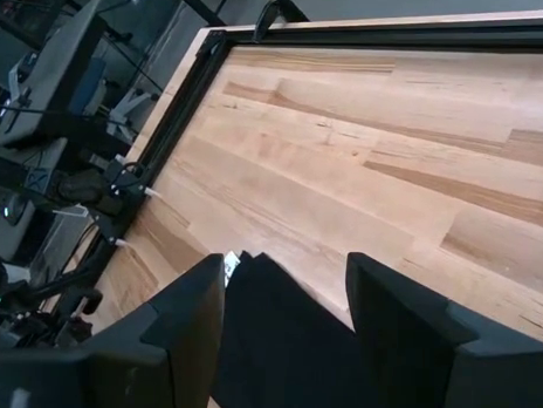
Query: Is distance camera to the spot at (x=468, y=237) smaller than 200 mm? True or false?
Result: False
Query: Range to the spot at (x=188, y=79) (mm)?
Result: About 758 mm.
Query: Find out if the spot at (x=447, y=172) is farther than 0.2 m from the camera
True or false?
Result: True
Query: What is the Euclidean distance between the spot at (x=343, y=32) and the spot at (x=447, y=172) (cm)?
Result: ~26.0 cm
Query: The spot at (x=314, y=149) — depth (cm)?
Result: Roughly 46.9 cm.
